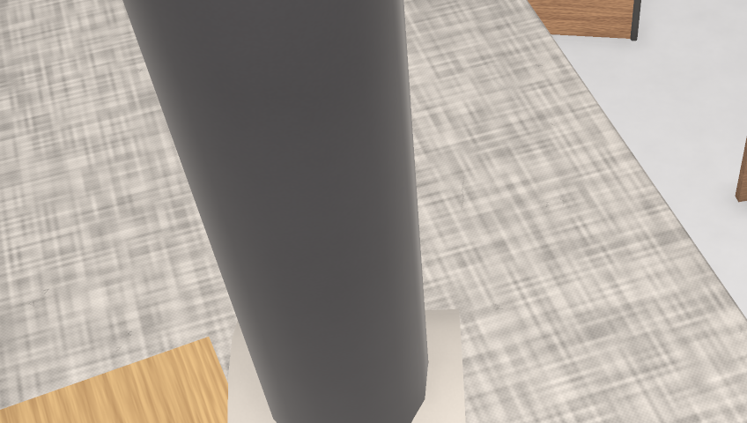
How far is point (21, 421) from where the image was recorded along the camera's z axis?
592 mm

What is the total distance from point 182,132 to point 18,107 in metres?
0.55

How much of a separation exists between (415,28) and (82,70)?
21.0 cm

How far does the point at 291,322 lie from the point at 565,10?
2.06 meters

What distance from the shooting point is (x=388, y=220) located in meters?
0.27

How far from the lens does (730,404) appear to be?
0.57m

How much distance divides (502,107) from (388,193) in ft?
1.55

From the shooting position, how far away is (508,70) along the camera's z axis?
2.464 feet

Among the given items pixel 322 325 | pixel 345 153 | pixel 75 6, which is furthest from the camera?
pixel 75 6

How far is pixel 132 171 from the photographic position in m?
0.71

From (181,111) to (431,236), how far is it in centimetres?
43.4

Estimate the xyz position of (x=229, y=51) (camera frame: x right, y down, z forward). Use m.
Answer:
(-0.024, -0.026, 0.207)

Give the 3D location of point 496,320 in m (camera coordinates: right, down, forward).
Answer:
(0.061, 0.054, 0.617)

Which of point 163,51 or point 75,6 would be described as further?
point 75,6

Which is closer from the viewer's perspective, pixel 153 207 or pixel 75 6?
pixel 153 207

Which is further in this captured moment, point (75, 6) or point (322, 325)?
point (75, 6)

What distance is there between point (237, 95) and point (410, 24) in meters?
0.58

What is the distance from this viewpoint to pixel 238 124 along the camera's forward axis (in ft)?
0.74

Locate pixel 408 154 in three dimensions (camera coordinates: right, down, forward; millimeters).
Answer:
(8, -12, 269)

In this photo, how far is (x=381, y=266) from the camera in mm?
285

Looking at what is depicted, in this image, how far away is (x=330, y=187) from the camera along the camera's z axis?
24.7 centimetres

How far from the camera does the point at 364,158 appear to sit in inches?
9.66

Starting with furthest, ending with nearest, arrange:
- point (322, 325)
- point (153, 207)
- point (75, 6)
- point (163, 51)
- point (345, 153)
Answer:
point (75, 6), point (153, 207), point (322, 325), point (345, 153), point (163, 51)
